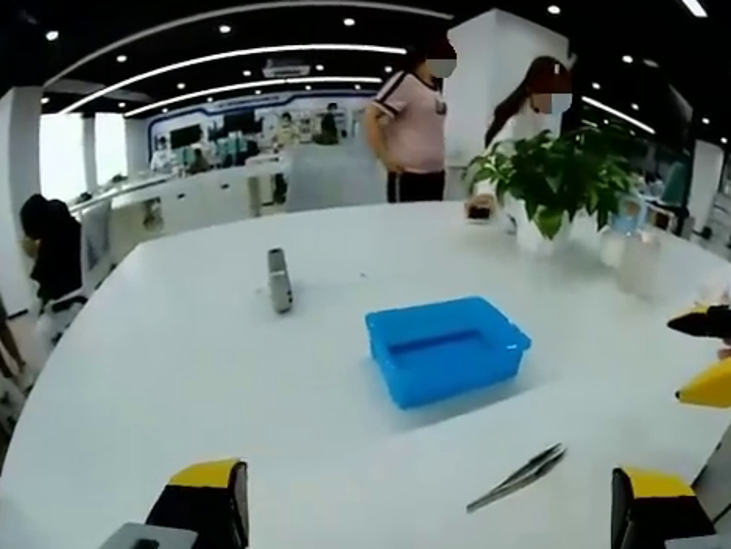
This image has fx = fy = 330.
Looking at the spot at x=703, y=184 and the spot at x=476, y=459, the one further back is the spot at x=703, y=184.
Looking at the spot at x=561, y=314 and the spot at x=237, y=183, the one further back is the spot at x=237, y=183.
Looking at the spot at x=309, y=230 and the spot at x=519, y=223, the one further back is the spot at x=309, y=230.
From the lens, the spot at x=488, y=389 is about 34.3 cm away.
